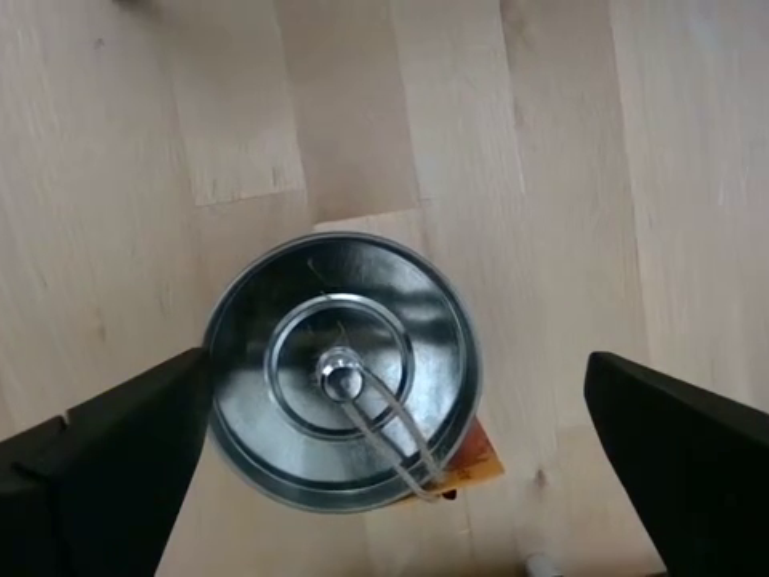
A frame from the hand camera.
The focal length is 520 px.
The round silvery tin at pixel <340, 372> lies to the gripper's left.
